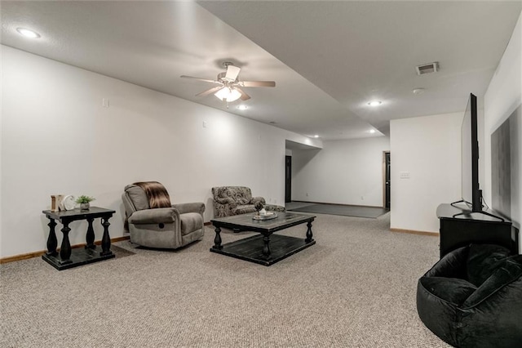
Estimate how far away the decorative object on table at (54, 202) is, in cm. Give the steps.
Opposite edges: (54, 194), (54, 211)
Physical size ≈ 21.1 cm
Size in the image = 211 - 194 = 17 px
Focal length ≈ 260 px
Depth = focal length * physical size / size in the image = 260 * 21.1 / 17 = 322.7 cm
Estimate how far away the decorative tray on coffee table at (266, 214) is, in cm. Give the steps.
Opposite edges: (252, 218), (277, 215)
Physical size ≈ 38.4 cm
Size in the image = sqrt((277 - 252)^2 + (218 - 215)^2) = 25 px
Depth = focal length * physical size / size in the image = 260 * 38.4 / 25 = 399.4 cm
